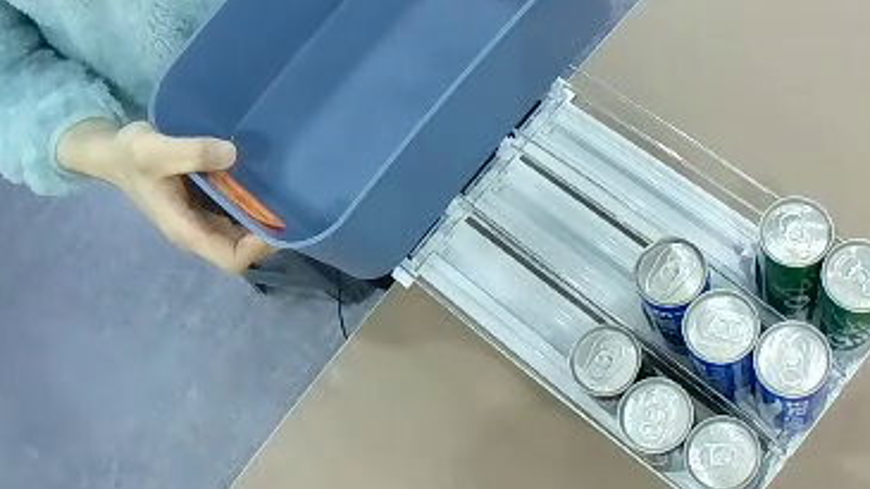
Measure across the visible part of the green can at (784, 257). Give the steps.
Actual span ≈ 4.4 cm
Edges: (759, 257), (823, 257)
Span in pixels = 823 − 759 = 64 px
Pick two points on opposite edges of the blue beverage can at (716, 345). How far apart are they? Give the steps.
Actual span ≈ 4.6 cm
Edges: (685, 345), (754, 345)
Span in pixels = 754 − 685 = 69 px
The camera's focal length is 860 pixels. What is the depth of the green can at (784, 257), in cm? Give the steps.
Distance from the camera = focal length × actual span / span in pixels = 860 × 4.4 / 64 = 59.1 cm
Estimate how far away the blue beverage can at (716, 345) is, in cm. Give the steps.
Distance from the camera = focal length × actual span / span in pixels = 860 × 4.6 / 69 = 57.3 cm
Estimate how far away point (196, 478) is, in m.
1.775
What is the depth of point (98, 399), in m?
1.888
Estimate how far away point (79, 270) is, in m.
2.014
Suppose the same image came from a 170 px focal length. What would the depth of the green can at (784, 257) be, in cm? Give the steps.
Distance from the camera = focal length × actual span / span in pixels = 170 × 4.4 / 64 = 11.7 cm
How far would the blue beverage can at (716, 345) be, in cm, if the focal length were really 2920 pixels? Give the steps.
Distance from the camera = focal length × actual span / span in pixels = 2920 × 4.6 / 69 = 194.7 cm
